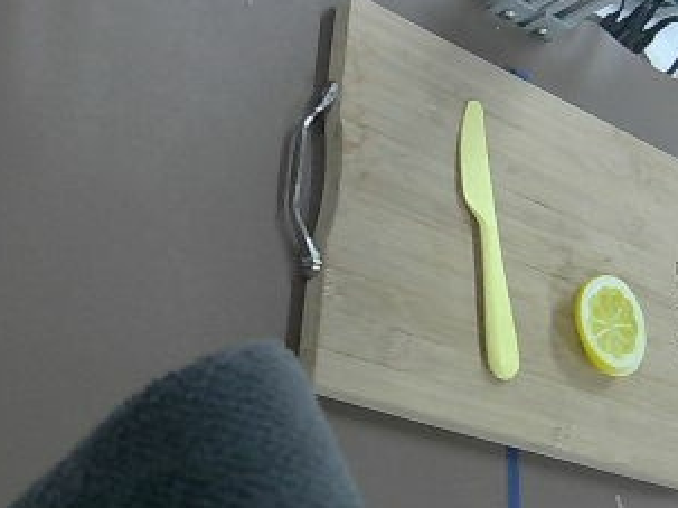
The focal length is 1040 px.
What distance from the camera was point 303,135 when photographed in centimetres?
57.4

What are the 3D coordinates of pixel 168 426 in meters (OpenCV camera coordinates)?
(-0.024, 0.025, 0.149)

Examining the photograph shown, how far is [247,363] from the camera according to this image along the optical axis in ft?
0.508

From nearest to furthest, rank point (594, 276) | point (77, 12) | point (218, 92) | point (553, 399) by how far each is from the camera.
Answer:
point (77, 12)
point (218, 92)
point (553, 399)
point (594, 276)

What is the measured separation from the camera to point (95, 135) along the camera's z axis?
502 millimetres

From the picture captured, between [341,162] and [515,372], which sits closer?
[341,162]

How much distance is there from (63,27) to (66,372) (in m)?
0.170

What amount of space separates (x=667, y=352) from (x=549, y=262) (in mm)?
120

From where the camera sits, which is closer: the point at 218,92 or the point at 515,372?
the point at 218,92

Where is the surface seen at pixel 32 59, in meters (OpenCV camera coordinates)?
(-0.147, -0.093, 0.491)

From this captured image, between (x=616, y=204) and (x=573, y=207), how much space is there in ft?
0.153

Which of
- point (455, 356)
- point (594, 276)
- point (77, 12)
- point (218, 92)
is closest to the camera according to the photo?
point (77, 12)

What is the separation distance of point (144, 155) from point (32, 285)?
9.1 centimetres

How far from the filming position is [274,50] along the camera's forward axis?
1.916 feet

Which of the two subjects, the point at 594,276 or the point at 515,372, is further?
the point at 594,276

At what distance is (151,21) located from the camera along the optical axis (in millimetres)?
538

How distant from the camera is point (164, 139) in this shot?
0.525 metres

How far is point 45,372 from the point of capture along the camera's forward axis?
0.458 m

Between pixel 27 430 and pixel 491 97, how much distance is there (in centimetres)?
36.2

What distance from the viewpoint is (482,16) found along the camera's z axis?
0.697m

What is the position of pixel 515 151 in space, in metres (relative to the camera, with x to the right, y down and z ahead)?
(0.112, -0.066, 0.666)

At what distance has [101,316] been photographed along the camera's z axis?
1.580 ft

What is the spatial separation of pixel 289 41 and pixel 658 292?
314mm
